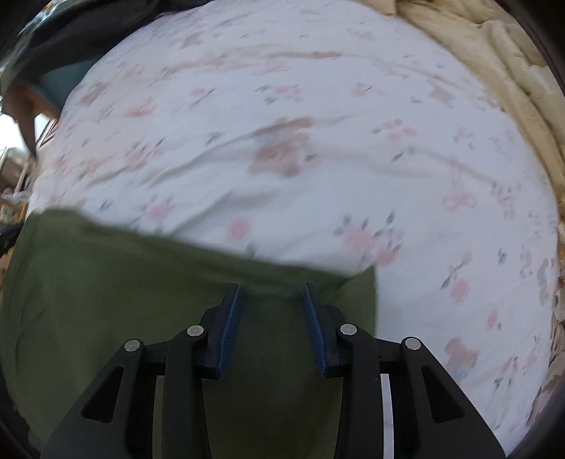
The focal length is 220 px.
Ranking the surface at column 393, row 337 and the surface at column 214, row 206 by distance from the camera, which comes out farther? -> the surface at column 214, row 206
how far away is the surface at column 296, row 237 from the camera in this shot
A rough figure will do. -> 151 mm
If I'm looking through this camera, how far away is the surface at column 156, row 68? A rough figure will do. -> 242 mm
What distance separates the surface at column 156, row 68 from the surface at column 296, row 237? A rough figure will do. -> 360 mm
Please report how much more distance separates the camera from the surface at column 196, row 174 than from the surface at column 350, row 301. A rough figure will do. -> 50 mm
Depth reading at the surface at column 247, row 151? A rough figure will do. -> 176 mm
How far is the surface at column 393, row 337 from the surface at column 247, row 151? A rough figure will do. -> 185 mm
